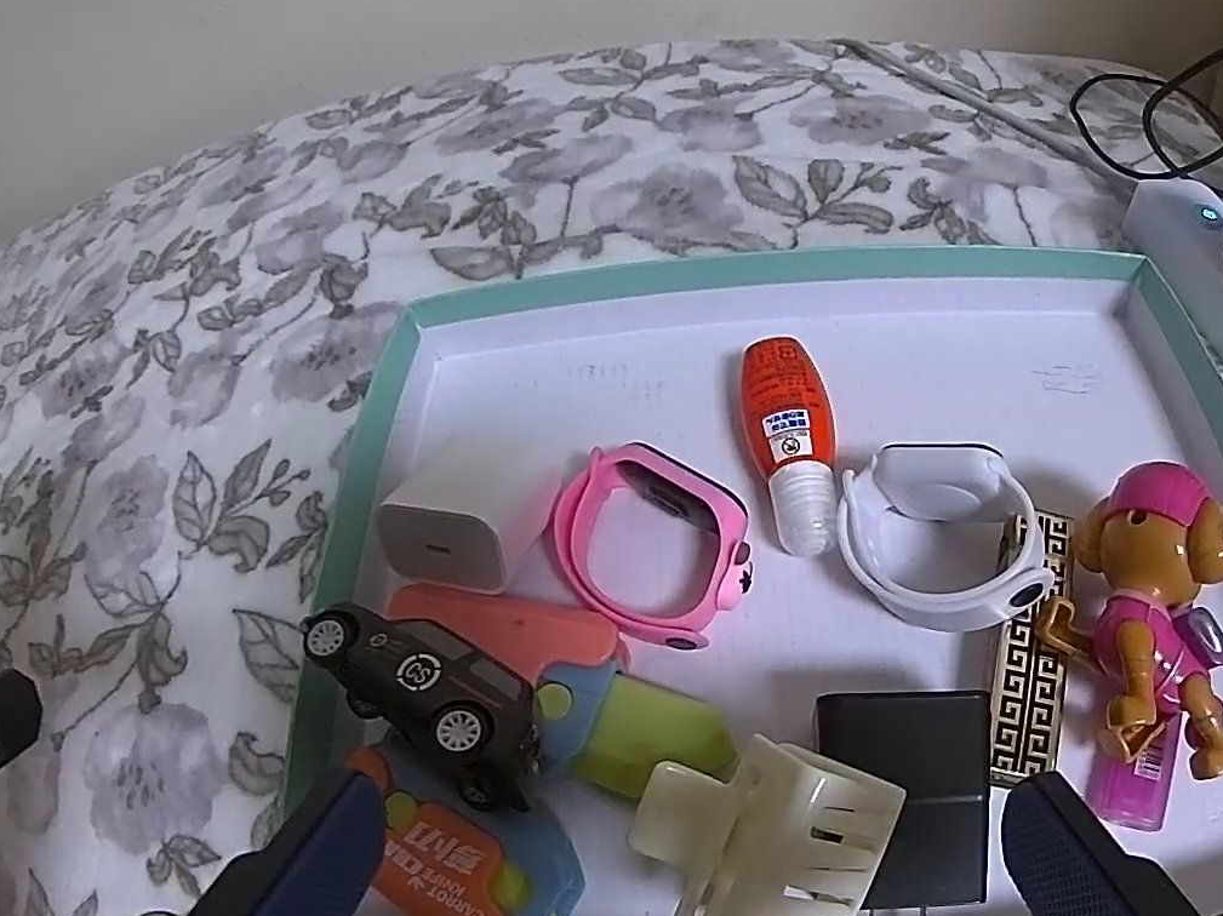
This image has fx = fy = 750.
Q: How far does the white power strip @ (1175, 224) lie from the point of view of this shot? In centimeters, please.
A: Around 25.1 centimeters
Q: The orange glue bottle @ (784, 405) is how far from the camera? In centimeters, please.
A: Around 22.2 centimeters
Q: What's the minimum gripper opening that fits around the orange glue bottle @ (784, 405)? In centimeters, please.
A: Around 2.5 centimeters
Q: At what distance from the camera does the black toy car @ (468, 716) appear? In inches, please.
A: Around 6.0 inches
